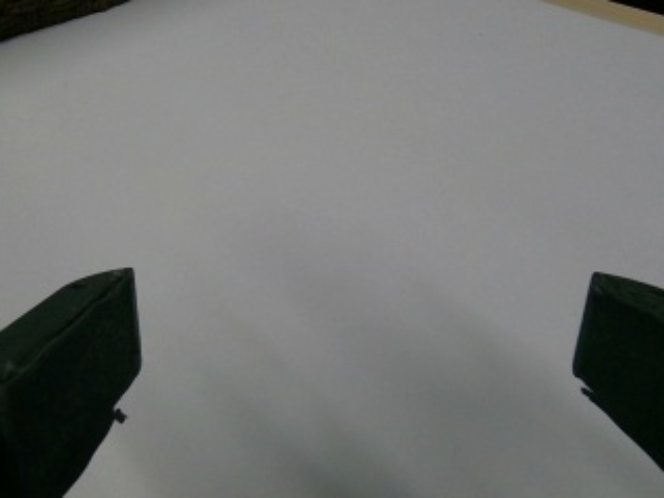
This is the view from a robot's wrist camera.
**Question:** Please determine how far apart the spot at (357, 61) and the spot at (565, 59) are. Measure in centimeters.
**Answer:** About 14.2 cm apart.

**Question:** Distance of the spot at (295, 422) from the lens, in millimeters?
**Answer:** Roughly 157 mm from the viewpoint.

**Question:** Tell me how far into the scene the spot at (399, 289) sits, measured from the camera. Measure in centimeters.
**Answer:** 19.3 cm from the camera.

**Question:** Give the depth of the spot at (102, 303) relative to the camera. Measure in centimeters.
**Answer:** Maybe 7.6 cm.

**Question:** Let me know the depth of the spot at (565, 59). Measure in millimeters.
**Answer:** Roughly 314 mm from the viewpoint.

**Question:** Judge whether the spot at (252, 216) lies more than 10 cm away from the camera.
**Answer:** yes

